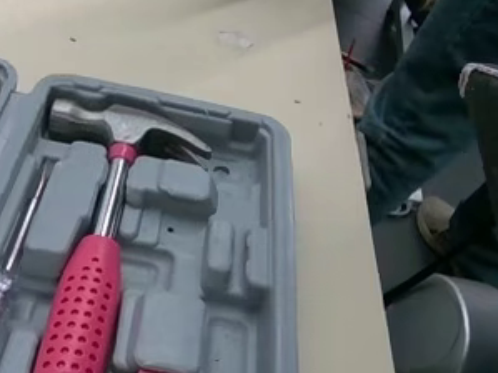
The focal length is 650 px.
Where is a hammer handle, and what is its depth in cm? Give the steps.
Pixel: (69, 372)
Endpoints: (40, 345), (106, 361)
Size in pixels = √((106 − 40)² + (361 − 345)²) = 68 px
Real size ≈ 2.2 cm
Depth = focal length × real size ÷ size in pixels = 650 × 2.2 ÷ 68 = 21.0 cm
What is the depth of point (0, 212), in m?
0.24
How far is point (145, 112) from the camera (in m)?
0.30
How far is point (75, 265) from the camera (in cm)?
22.9
